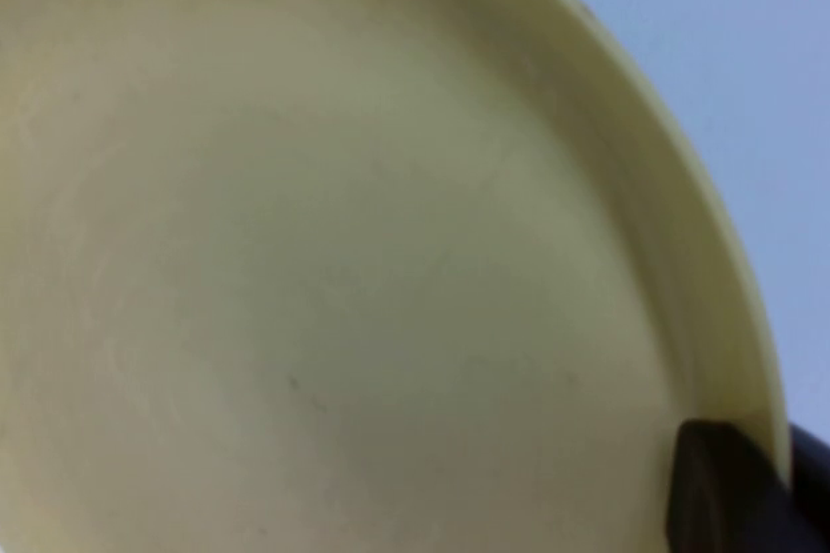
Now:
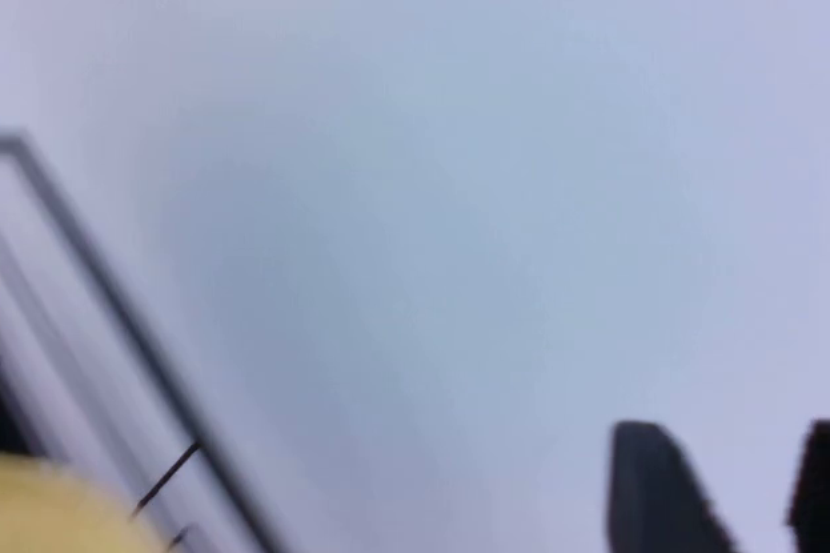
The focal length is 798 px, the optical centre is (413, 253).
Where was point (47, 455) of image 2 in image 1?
out of view
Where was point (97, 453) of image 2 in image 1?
out of view
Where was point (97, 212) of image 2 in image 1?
out of view
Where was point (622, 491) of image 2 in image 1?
on the gripper
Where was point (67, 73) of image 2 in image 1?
out of view
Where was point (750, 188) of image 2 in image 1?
out of view
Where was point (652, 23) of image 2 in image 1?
out of view
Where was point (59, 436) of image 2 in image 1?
out of view
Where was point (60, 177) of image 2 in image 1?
out of view
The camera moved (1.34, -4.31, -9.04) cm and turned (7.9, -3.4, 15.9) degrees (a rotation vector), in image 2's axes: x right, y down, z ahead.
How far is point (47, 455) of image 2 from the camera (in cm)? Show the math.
In image 1: out of view, so can't triangulate
Estimated depth ≈ 43.1 cm
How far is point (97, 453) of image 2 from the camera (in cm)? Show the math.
In image 1: out of view, so can't triangulate
Estimated depth ≈ 44.7 cm
